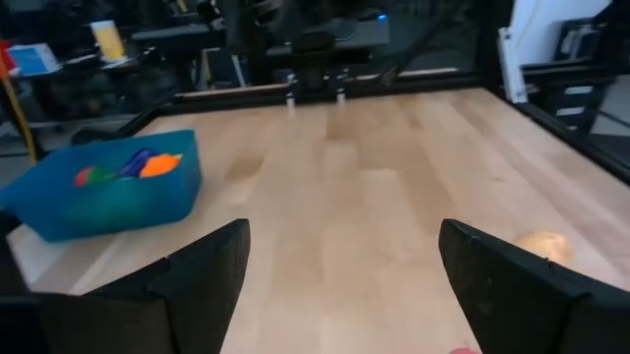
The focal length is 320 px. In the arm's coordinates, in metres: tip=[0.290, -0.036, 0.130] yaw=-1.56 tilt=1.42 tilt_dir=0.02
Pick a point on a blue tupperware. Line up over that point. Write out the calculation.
Blue tupperware: pixel (69, 211)
Going straight down, the gripper lands: below the picture
Error right in the picture ≈ -0.282 m
Error up in the picture ≈ 0.189 m
Picture right, in the arm's axes = (cos(yaw), sin(yaw)) = (cos(-1.56), sin(-1.56)) = (0.011, -1.000)
Picture up, in the arm's axes = (-sin(yaw), cos(yaw)) = (1.000, 0.011)
Move = error right · picture right + error up · picture up = -0.282 · (0.011, -1.000) + 0.189 · (1.000, 0.011) = (0.186, 0.284) m
New position = tip + move = (0.290, -0.036) + (0.186, 0.284) = (0.476, 0.248) m
Distance to move = √(0.186² + 0.284²) = 0.339 m
Already lined up (within 0.02 m)? 0.339 ≥ 0.02, so no
